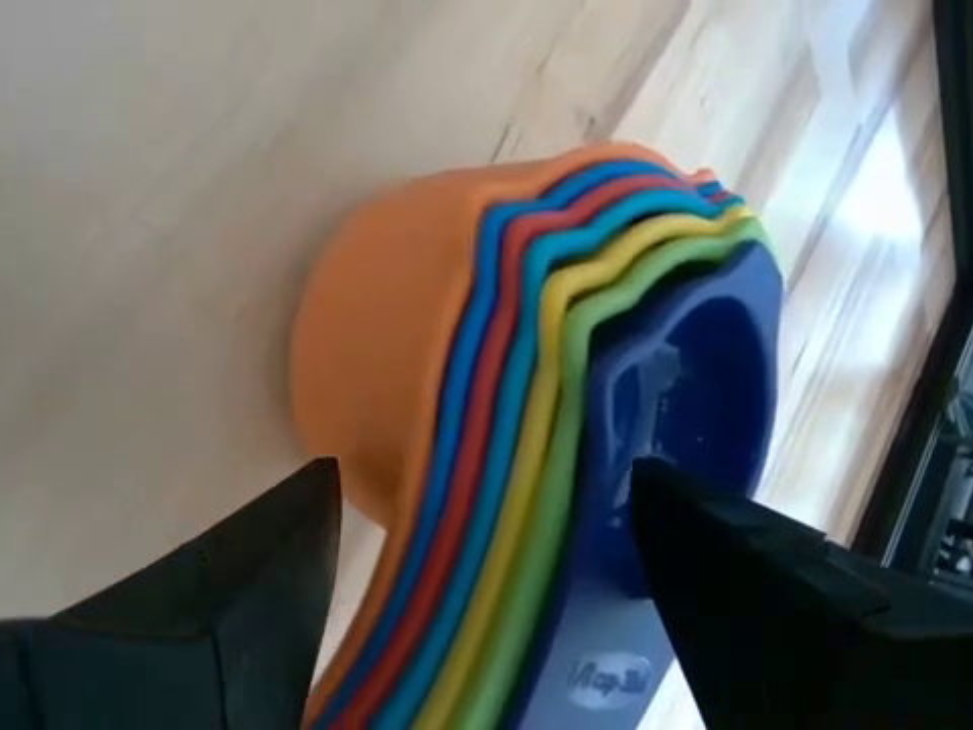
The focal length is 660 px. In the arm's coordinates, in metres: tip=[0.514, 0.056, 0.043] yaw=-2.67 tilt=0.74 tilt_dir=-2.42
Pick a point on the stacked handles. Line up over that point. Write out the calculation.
Stacked handles: pixel (603, 629)
Going straight down, the gripper lands at: (495, 479)
Error right in the picture ~ 0.002 m
Error up in the picture ~ -0.018 m
Picture right, in the arm's axes = (cos(yaw), sin(yaw)) = (cos(-2.67), sin(-2.67)) = (-0.891, -0.454)
Picture up, in the arm's axes = (-sin(yaw), cos(yaw)) = (0.454, -0.891)
Move = error right * picture right + error up * picture up = 0.002 * (-0.891, -0.454) + (-0.018) * (0.454, -0.891) = (-0.010, 0.015) m
Target = tip + move = (0.514, 0.056) + (-0.010, 0.015) = (0.504, 0.071) m
Distance to move = sqrt((-0.010)**2 + 0.015**2) = 0.018 m
Lined up before moving (within 0.02 m)? 0.018 < 0.02, so yes
